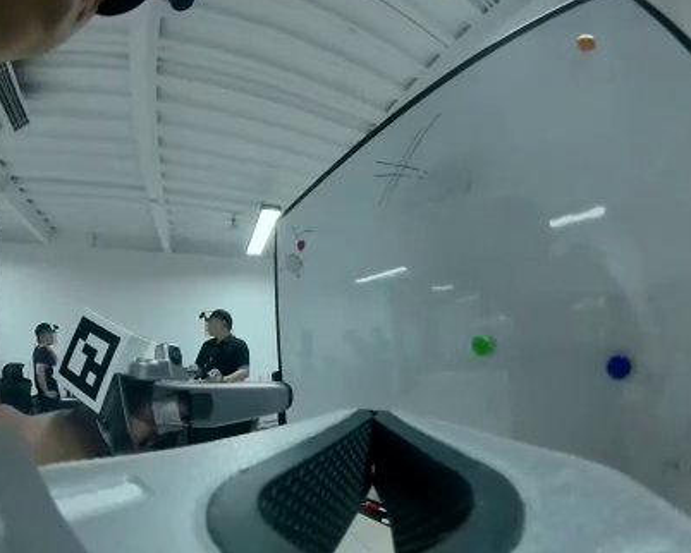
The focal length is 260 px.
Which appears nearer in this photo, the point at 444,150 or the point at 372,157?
the point at 444,150

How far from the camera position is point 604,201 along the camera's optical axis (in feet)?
0.761

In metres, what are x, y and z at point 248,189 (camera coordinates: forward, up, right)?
(2.751, 0.956, -1.083)

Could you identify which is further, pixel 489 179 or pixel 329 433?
pixel 489 179

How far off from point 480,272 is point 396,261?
17.8 centimetres

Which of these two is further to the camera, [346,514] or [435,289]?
[435,289]

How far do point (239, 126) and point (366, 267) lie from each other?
200.4cm

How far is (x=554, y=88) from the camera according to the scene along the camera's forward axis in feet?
0.913

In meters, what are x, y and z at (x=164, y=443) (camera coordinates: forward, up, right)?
(0.173, -0.137, -0.154)

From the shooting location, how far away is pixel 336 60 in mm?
1417

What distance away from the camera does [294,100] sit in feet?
5.620

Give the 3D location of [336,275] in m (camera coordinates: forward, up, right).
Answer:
(0.659, 0.002, -0.024)

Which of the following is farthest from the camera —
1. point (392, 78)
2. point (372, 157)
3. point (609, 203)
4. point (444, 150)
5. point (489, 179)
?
point (392, 78)

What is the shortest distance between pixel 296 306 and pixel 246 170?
7.093 ft

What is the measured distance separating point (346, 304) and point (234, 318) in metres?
3.607

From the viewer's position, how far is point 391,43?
129.6 cm

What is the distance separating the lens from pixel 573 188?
26.5cm

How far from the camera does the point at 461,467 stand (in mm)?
61

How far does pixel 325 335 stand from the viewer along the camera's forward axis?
66.8cm

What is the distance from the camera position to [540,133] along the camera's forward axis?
300 millimetres

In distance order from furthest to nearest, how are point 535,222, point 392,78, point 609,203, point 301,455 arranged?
point 392,78
point 535,222
point 609,203
point 301,455

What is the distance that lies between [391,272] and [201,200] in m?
3.031

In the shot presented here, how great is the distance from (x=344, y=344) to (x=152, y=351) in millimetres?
443
